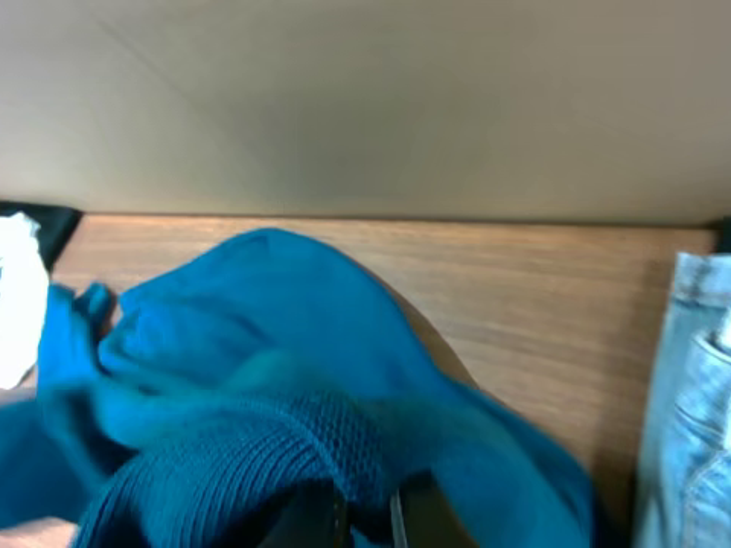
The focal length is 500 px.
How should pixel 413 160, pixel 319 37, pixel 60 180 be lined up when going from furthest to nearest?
pixel 60 180 > pixel 413 160 > pixel 319 37

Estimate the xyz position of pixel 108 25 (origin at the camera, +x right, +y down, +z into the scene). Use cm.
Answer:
(-13.6, -13.2, 26.2)

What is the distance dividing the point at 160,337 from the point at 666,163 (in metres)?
0.457

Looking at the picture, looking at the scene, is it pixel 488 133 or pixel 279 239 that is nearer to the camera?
pixel 488 133

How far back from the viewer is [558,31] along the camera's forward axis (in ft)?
0.650

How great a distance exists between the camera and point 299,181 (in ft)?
1.364

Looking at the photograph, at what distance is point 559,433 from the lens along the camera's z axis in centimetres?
33.4

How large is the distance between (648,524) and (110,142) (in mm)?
470

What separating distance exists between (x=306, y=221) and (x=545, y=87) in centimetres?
31.0

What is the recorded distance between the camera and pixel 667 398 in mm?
274

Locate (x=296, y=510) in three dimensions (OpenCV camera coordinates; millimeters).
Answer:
(-9, 30, 63)

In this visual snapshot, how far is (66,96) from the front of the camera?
35.8 cm

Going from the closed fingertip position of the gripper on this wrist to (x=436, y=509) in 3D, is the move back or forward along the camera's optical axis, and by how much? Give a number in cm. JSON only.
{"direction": "back", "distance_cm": 3.2}

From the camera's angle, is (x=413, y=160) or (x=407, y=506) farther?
(x=413, y=160)

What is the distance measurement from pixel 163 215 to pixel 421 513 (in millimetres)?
611

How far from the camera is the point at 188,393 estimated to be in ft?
1.445

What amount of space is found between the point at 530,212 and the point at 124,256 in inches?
19.21

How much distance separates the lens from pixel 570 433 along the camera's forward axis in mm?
331

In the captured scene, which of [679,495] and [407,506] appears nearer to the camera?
[407,506]

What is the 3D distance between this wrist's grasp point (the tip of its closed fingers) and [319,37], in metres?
0.205

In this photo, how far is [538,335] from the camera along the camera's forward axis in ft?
1.197

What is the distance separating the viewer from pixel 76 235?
67.7cm

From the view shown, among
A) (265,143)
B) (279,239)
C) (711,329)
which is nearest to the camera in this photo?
(711,329)

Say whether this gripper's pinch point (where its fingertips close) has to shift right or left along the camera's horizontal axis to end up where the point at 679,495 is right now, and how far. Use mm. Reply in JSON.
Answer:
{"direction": "right", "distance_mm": 160}

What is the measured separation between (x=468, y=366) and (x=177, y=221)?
0.395 m

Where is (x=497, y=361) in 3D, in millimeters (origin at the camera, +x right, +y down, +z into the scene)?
(100, 66, 371)

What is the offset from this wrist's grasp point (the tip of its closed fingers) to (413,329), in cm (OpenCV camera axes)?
(3.8, 1.1, 31.5)
